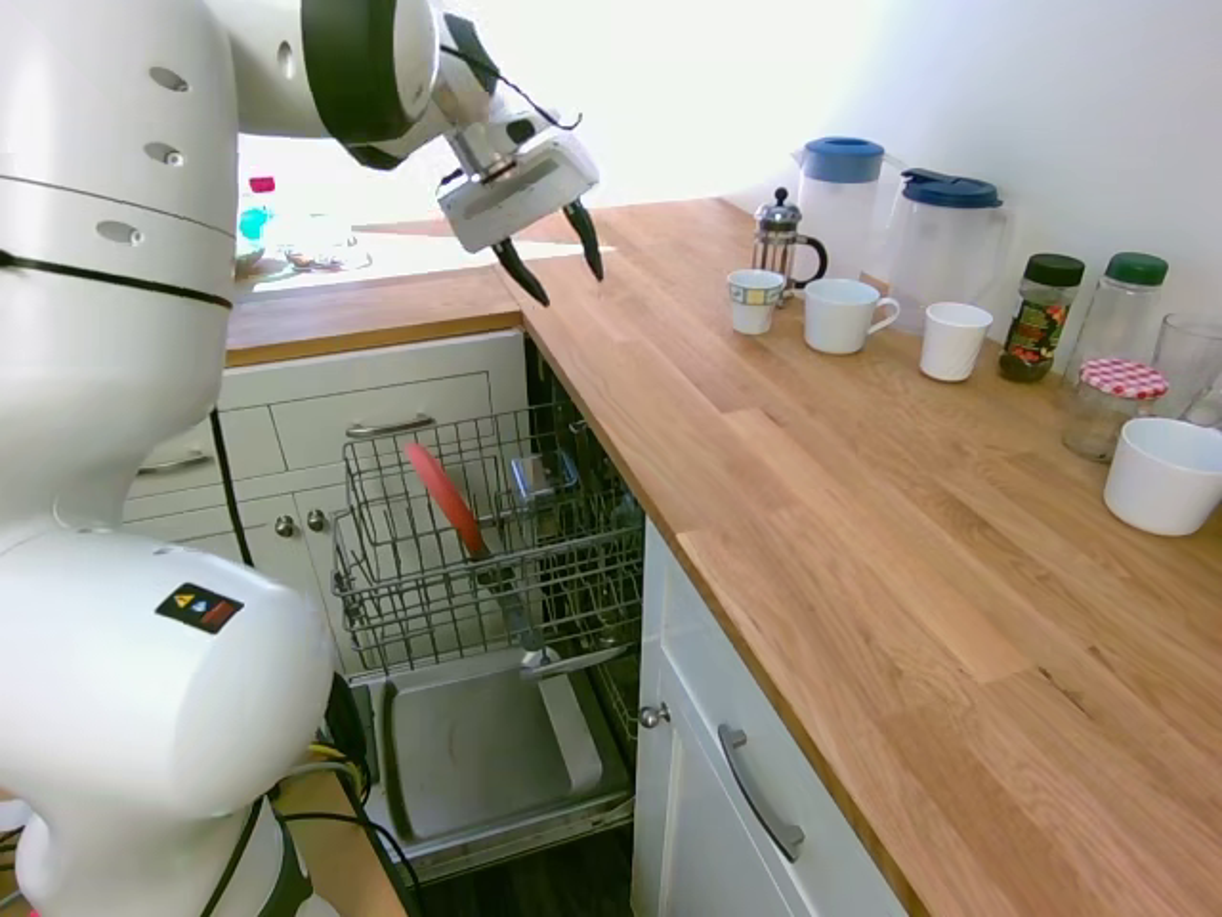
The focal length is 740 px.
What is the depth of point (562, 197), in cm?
85.0
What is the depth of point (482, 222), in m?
0.90
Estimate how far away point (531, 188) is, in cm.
85.5
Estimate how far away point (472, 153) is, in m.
0.83
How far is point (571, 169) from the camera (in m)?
0.83
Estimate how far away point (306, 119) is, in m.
0.38
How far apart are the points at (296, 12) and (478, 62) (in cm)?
42.2
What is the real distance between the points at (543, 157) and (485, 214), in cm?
10.5
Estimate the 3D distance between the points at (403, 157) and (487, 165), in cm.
10.0
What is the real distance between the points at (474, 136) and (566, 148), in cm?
10.3
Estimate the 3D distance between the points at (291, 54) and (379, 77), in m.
0.04
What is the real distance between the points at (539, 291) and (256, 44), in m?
0.60
